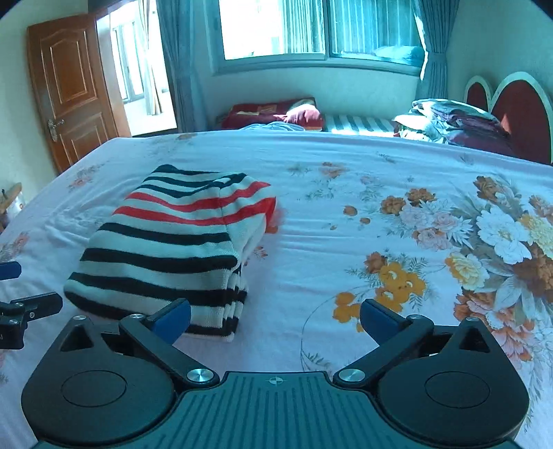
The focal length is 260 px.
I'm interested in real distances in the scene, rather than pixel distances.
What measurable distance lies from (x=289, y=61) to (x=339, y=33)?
0.48 m

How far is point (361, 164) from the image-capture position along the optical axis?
0.48 m

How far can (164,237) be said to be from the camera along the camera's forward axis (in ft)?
0.93

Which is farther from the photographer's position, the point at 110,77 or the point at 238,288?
the point at 110,77

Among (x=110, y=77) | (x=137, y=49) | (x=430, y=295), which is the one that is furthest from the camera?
(x=137, y=49)

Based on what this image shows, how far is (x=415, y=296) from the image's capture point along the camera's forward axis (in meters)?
0.25

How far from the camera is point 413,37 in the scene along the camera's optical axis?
137.3cm

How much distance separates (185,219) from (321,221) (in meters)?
0.18

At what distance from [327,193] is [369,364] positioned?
373 mm

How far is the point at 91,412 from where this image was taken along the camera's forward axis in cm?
3.5

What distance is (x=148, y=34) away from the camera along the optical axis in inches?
100.12

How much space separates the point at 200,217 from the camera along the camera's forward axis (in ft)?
1.04

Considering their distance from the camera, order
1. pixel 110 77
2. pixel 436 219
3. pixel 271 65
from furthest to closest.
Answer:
pixel 110 77
pixel 271 65
pixel 436 219

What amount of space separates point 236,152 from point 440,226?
0.44 metres

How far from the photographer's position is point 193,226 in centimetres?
29.6

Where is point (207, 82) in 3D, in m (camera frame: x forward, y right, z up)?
(1.748, -0.554, 1.253)

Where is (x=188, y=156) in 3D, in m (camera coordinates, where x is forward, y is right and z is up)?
(0.555, -0.206, 0.191)

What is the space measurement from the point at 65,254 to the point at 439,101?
1637 mm

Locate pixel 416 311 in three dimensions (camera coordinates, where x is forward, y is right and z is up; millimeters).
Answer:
(233, 145, -76)

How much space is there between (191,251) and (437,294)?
0.28 meters

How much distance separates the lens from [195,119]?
181.5 centimetres

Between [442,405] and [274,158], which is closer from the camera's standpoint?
[442,405]

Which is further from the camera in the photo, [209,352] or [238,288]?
[238,288]
